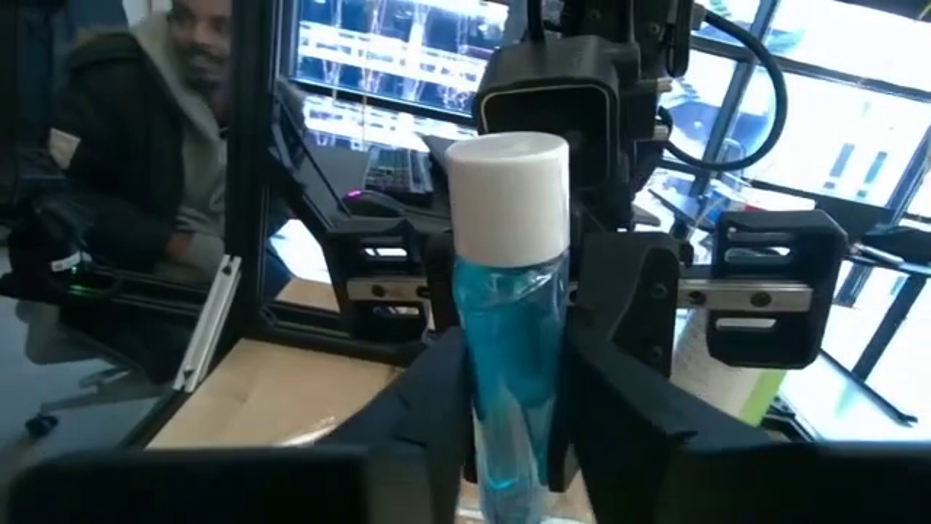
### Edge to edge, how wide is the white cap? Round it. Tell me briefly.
2 cm or so.

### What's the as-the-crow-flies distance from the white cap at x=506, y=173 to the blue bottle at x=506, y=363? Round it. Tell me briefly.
Best guess: 4 cm.

